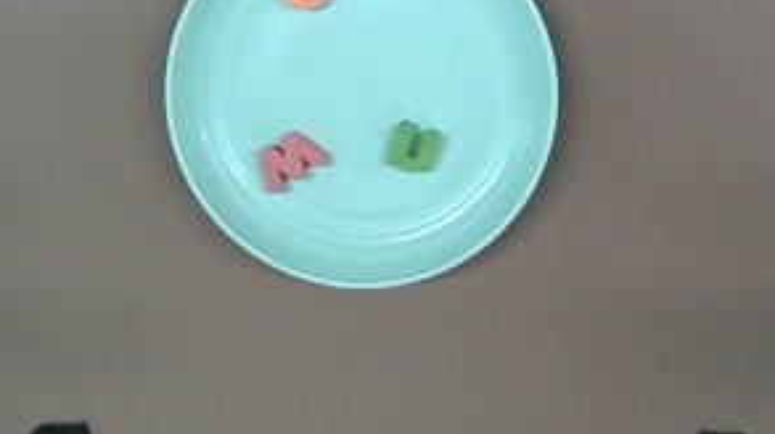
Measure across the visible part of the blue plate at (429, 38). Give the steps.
Physical size ~ 19.7 cm
Opposite edges: (167, 93), (556, 93)
Apparent size = 556 - 167 = 389 px
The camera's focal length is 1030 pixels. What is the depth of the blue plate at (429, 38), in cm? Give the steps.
Distance from the camera = focal length * physical size / apparent size = 1030 * 19.7 / 389 = 52.2 cm
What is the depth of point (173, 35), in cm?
54.0
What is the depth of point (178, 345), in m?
0.562
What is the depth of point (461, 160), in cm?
53.7
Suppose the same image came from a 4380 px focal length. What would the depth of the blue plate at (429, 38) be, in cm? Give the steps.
Distance from the camera = focal length * physical size / apparent size = 4380 * 19.7 / 389 = 221.8 cm
